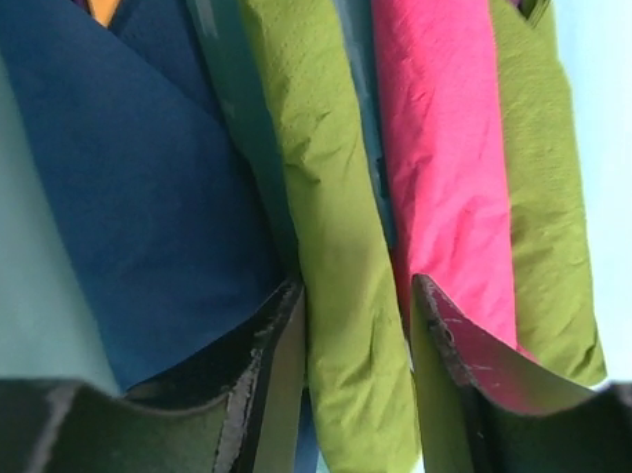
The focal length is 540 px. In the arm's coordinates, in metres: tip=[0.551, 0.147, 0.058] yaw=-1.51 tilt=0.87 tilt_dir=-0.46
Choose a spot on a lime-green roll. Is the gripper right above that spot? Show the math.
Lime-green roll: pixel (333, 233)
Where the gripper would land: (358, 287)
Gap right in the image ≈ -0.010 m
Gap up in the image ≈ 0.017 m
Image right, in the arm's axes = (cos(yaw), sin(yaw)) = (cos(-1.51), sin(-1.51)) = (0.061, -0.998)
Image up, in the arm's axes = (-sin(yaw), cos(yaw)) = (0.998, 0.061)
Move = gap right · image right + gap up · image up = -0.010 · (0.061, -0.998) + 0.017 · (0.998, 0.061) = (0.016, 0.011) m
New position = tip + move = (0.551, 0.147) + (0.016, 0.011) = (0.567, 0.158) m
Length of the move = √(0.016² + 0.011²) = 0.019 m
Lined up (within 0.02 m)? 0.019 < 0.02, so yes
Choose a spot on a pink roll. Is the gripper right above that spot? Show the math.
Pink roll: pixel (443, 137)
Where the gripper would land: (358, 287)
Gap right in the image ≈ 0.038 m
Gap up in the image ≈ 0.041 m
Image right, in the arm's axes = (cos(yaw), sin(yaw)) = (cos(-1.51), sin(-1.51)) = (0.061, -0.998)
Image up, in the arm's axes = (-sin(yaw), cos(yaw)) = (0.998, 0.061)
Move = gap right · image right + gap up · image up = 0.038 · (0.061, -0.998) + 0.041 · (0.998, 0.061) = (0.043, -0.035) m
New position = tip + move = (0.551, 0.147) + (0.043, -0.035) = (0.594, 0.112) m
Length of the move = √(0.043² + (-0.035)²) = 0.055 m
Lined up (within 0.02 m)? 0.055 ≥ 0.02, so no
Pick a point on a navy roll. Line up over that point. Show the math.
Navy roll: pixel (126, 164)
Where the gripper would land: (358, 287)
Gap right in the image ≈ -0.056 m
Gap up in the image ≈ 0.034 m
Image right, in the arm's axes = (cos(yaw), sin(yaw)) = (cos(-1.51), sin(-1.51)) = (0.061, -0.998)
Image up, in the arm's axes = (-sin(yaw), cos(yaw)) = (0.998, 0.061)
Move = gap right · image right + gap up · image up = -0.056 · (0.061, -0.998) + 0.034 · (0.998, 0.061) = (0.031, 0.058) m
New position = tip + move = (0.551, 0.147) + (0.031, 0.058) = (0.582, 0.205) m
Length of the move = √(0.031² + 0.058²) = 0.066 m
Lined up to begin with (within 0.02 m)? 0.066 ≥ 0.02, so no
